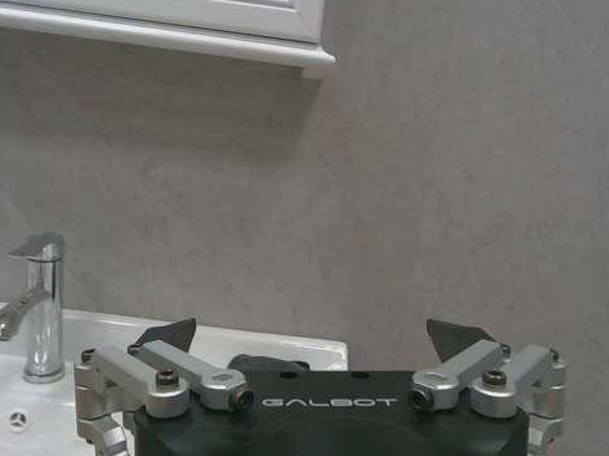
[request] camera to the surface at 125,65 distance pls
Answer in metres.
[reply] 0.634m from the camera.
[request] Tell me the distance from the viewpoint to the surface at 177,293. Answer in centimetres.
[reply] I'd say 69.5cm.
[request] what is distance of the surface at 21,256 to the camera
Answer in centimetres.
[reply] Approximately 56.3cm.
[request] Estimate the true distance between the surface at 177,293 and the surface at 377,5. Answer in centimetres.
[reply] The distance is about 48.5cm.
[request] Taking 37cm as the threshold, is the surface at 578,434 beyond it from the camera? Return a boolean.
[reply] true
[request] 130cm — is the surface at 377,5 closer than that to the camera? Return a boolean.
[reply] true
